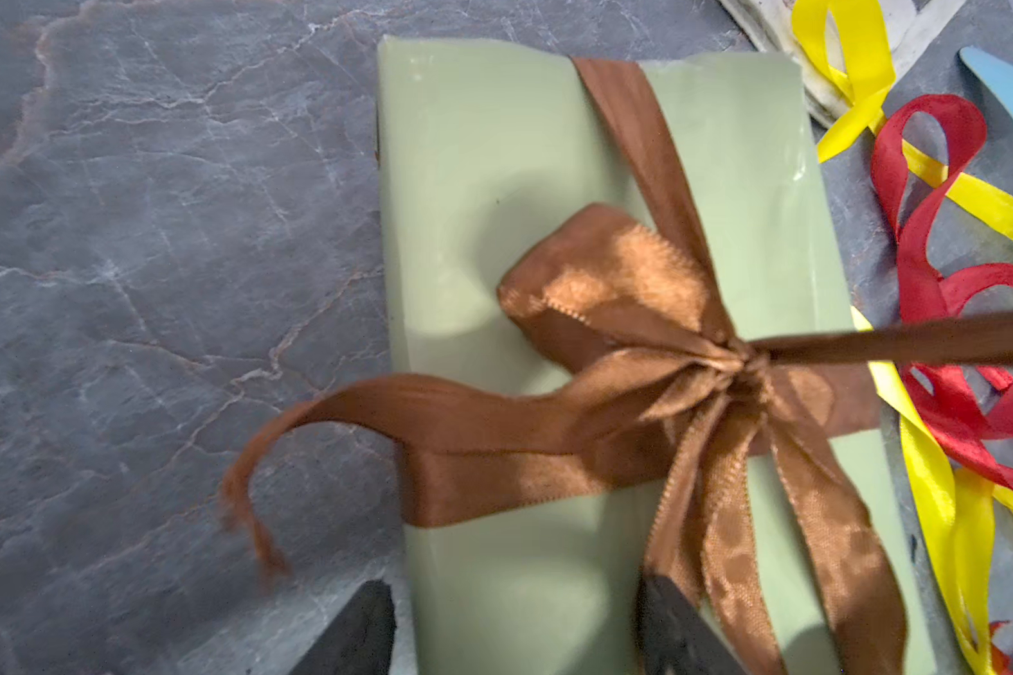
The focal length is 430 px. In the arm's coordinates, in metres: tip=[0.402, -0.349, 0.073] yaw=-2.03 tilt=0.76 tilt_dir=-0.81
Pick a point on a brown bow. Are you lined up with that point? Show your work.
Brown bow: at (739, 367)
Going straight down, the gripper lands at: (505, 604)
Error right in the image ≈ 0.049 m
Error up in the image ≈ 0.049 m
Image right, in the arm's axes = (cos(yaw), sin(yaw)) = (cos(-2.03), sin(-2.03)) = (-0.443, -0.896)
Image up, in the arm's axes = (-sin(yaw), cos(yaw)) = (0.896, -0.443)
Move = error right × image right + error up × image up = 0.049 × (-0.443, -0.896) + 0.049 × (0.896, -0.443) = (0.022, -0.066) m
New position = tip + move = (0.402, -0.349) + (0.022, -0.066) = (0.424, -0.415) m
Length of the move = √(0.022² + (-0.066)²) = 0.070 m
Lined up (within 0.02 m)? 0.070 ≥ 0.02, so no
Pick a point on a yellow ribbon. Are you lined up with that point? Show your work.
Yellow ribbon: at (864, 52)
Going straight down, the gripper lands at: (505, 604)
Error right in the image ≈ 0.220 m
Error up in the image ≈ 0.238 m
Image right, in the arm's axes = (cos(yaw), sin(yaw)) = (cos(-2.03), sin(-2.03)) = (-0.443, -0.896)
Image up, in the arm's axes = (-sin(yaw), cos(yaw)) = (0.896, -0.443)
Move = error right × image right + error up × image up = 0.220 × (-0.443, -0.896) + 0.238 × (0.896, -0.443) = (0.116, -0.303) m
New position = tip + move = (0.402, -0.349) + (0.116, -0.303) = (0.518, -0.652) m
Length of the move = √(0.116² + (-0.303)²) = 0.324 m
Lined up (within 0.02 m)? 0.324 ≥ 0.02, so no
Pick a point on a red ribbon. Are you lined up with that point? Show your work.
Red ribbon: at (913, 261)
Going straight down, the gripper lands at: (505, 604)
Error right in the image ≈ 0.245 m
Error up in the image ≈ 0.129 m
Image right, in the arm's axes = (cos(yaw), sin(yaw)) = (cos(-2.03), sin(-2.03)) = (-0.443, -0.896)
Image up, in the arm's axes = (-sin(yaw), cos(yaw)) = (0.896, -0.443)
Move = error right × image right + error up × image up = 0.245 × (-0.443, -0.896) + 0.129 × (0.896, -0.443) = (0.007, -0.277) m
New position = tip + move = (0.402, -0.349) + (0.007, -0.277) = (0.409, -0.626) m
Length of the move = √(0.007² + (-0.277)²) = 0.277 m
Lined up (within 0.02 m)? 0.277 ≥ 0.02, so no
